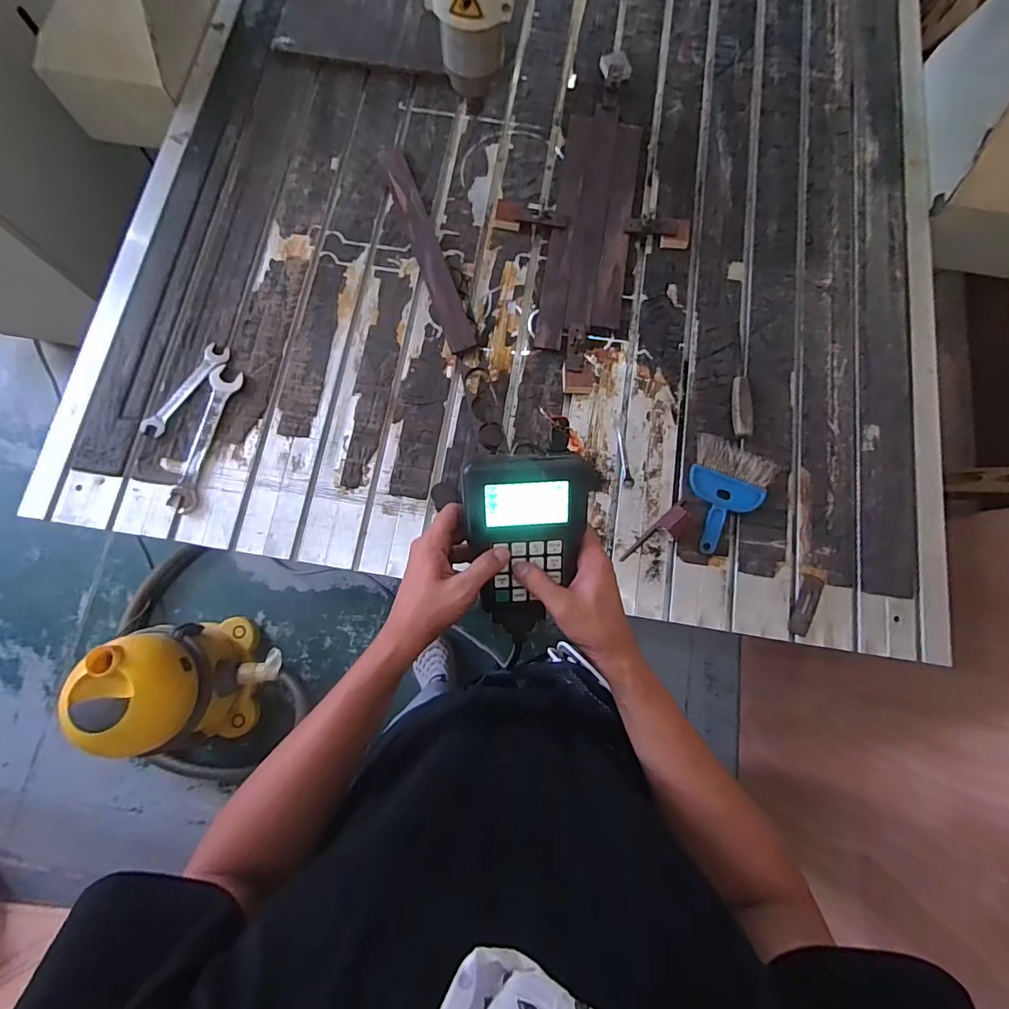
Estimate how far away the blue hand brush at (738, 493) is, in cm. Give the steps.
Opposite edges: (709, 434), (709, 556)
Real size parallel to the image plane: about 20.2 cm
Size in pixels = 556 - 434 = 122 px
Focal length: about 480 px
Distance = focal length * real size / size in pixels = 480 * 20.2 / 122 = 79.5 cm
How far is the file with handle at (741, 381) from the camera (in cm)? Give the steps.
Opposite edges: (742, 316), (742, 442)
Real size parallel to the image plane: about 22.1 cm
Size in pixels = 442 - 316 = 126 px
Distance = focal length * real size / size in pixels = 480 * 22.1 / 126 = 84.2 cm
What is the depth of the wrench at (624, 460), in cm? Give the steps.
Opposite edges: (616, 426), (628, 486)
Real size parallel to the image plane: about 10.2 cm
Size in pixels = sqrt((628 - 616)^2 + (486 - 426)^2) = 61 px
Distance = focal length * real size / size in pixels = 480 * 10.2 / 61 = 80.3 cm
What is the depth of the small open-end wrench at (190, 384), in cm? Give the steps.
Opposite edges: (225, 347), (148, 436)
Real size parallel to the image plane: about 20.0 cm
Size in pixels = sqrt((225 - 148)^2 + (436 - 347)^2) = 118 px
Distance = focal length * real size / size in pixels = 480 * 20.0 / 118 = 81.4 cm
